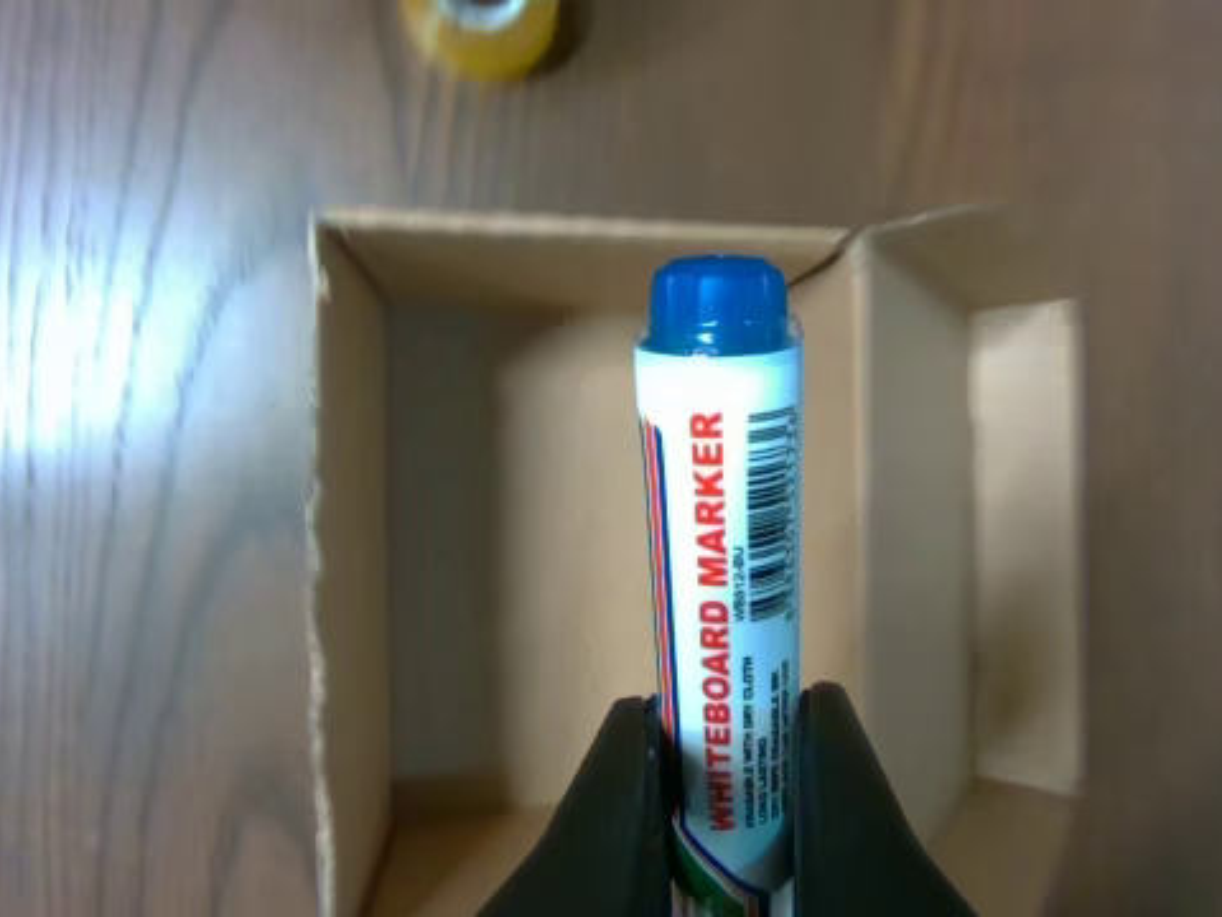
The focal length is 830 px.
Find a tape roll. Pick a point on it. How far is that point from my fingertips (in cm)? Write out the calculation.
Where the fingertips would meet: pixel (713, 758), depth: about 9.5 cm
Tape roll: pixel (495, 52), depth: about 28.1 cm
Ahead = object depth - fingertip depth = 28.1 - 9.5 = 18.6 cm
Right of the fingertips: about -7.5 cm
Down from the fingertips: about -17.2 cm
Straight-line distance = sqrt(ahead^2 + right^2 + down^2) = sqrt(18.6^2 + (-7.5)^2 + (-17.2)^2) = 26.4 cm
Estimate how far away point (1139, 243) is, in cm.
36.3
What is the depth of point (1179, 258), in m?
0.368
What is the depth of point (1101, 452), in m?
0.357
